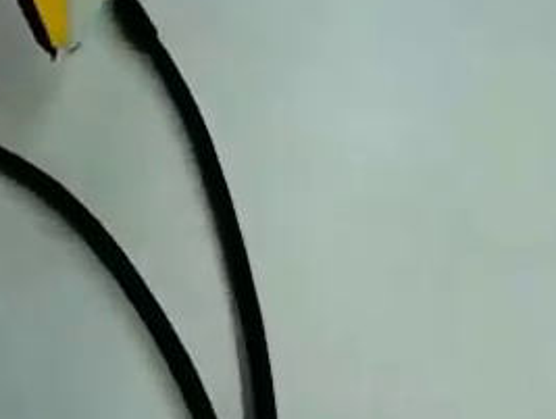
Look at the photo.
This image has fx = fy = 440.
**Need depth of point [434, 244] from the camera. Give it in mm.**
145

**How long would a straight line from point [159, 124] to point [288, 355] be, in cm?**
8.0

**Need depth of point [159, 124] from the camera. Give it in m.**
0.134

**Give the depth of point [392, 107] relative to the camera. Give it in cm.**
16.6

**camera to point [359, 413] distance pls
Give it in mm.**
112

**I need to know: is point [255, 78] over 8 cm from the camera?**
yes

